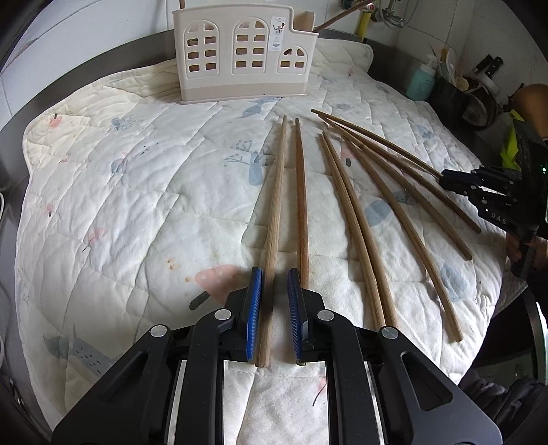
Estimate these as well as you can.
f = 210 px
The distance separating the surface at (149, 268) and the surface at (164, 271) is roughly 12mm.
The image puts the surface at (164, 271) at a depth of 119mm.
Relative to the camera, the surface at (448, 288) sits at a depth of 128mm.
